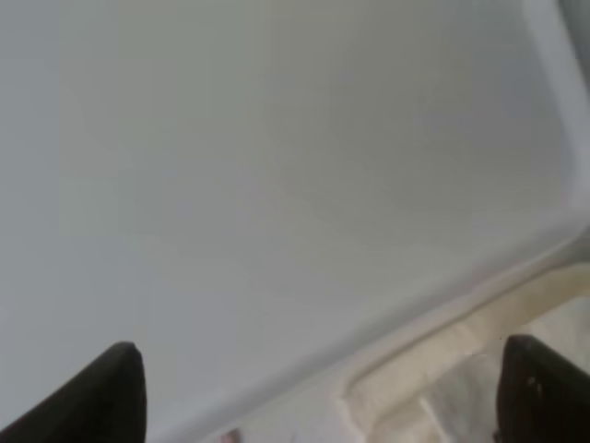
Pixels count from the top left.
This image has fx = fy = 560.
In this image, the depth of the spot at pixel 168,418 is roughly 24 cm.
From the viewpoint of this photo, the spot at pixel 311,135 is 24 cm away.
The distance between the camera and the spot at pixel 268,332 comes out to 24 cm.
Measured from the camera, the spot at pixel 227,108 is 23 cm away.
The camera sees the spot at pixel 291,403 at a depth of 25 cm.
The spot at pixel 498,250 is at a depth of 26 cm.
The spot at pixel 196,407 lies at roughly 24 cm from the camera.
